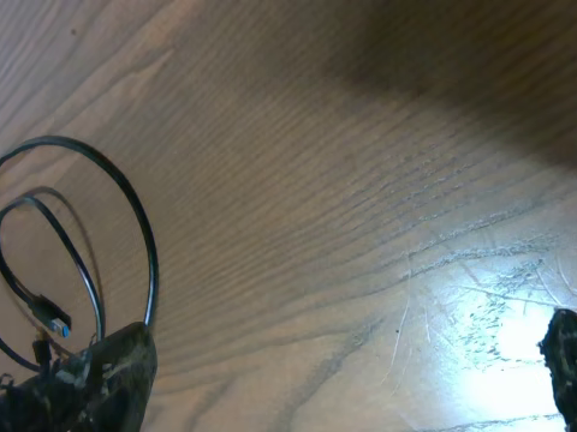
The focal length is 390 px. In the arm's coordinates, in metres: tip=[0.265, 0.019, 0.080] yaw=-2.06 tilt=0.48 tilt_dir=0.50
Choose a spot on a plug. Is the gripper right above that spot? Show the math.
Plug: pixel (52, 317)
Where the gripper would land: (420, 260)
Offset right in the picture ≈ -0.295 m
Offset up in the picture ≈ -0.086 m
Picture right, in the arm's axes = (cos(yaw), sin(yaw)) = (cos(-2.06), sin(-2.06)) = (-0.470, -0.883)
Picture up, in the arm's axes = (-sin(yaw), cos(yaw)) = (0.883, -0.470)
Move = offset right · picture right + offset up · picture up = -0.295 · (-0.470, -0.883) + (-0.086) · (0.883, -0.470) = (0.063, 0.301) m
Goal = tip + move = (0.265, 0.019) + (0.063, 0.301) = (0.328, 0.320) m
Distance to move = √(0.063² + 0.301²) = 0.308 m
Lined up (within 0.02 m)? 0.308 ≥ 0.02, so no
